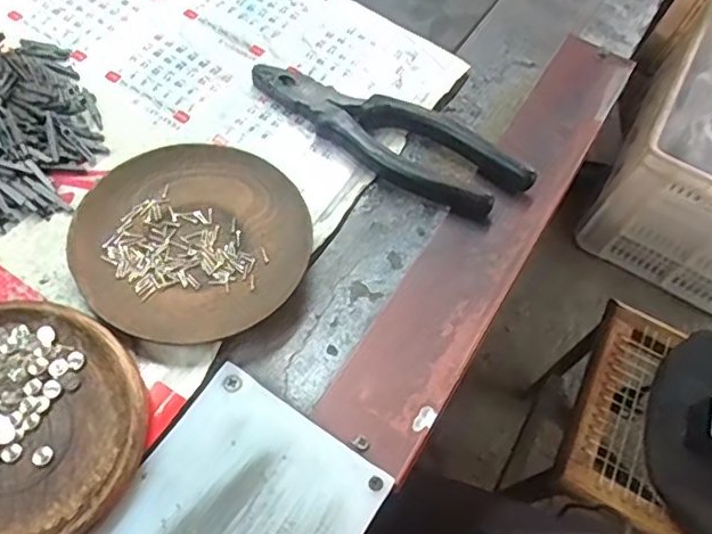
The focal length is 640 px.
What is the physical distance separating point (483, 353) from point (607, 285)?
310 mm

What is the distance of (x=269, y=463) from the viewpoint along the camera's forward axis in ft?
0.90

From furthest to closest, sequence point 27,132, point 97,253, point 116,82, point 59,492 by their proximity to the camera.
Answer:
1. point 116,82
2. point 27,132
3. point 97,253
4. point 59,492

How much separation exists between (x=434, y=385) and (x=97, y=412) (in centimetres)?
15.6

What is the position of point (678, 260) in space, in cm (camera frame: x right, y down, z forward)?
(54.5, -1.0, 111.6)

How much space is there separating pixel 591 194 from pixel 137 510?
107.5 centimetres

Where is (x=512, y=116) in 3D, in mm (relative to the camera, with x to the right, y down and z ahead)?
(97, -93, 411)

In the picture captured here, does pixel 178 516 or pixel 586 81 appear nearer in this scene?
pixel 178 516

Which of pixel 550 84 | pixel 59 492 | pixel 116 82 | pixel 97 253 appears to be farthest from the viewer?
pixel 550 84

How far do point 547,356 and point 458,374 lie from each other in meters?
0.80

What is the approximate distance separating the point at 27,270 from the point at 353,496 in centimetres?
19.5

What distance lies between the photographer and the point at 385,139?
39.0 cm

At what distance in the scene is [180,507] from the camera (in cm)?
26.1

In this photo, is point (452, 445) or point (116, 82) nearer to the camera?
point (116, 82)

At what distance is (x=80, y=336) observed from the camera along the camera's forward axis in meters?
0.29

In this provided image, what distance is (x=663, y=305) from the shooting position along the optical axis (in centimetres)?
118.4

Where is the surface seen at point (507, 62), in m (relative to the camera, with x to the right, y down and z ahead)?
(0.099, -0.134, 0.432)

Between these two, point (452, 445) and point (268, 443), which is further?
point (452, 445)

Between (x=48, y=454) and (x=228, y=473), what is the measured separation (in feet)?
0.25

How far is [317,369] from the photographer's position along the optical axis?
0.31m

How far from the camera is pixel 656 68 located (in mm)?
1514

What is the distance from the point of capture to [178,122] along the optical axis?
1.226 feet

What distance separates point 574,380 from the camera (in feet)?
3.43
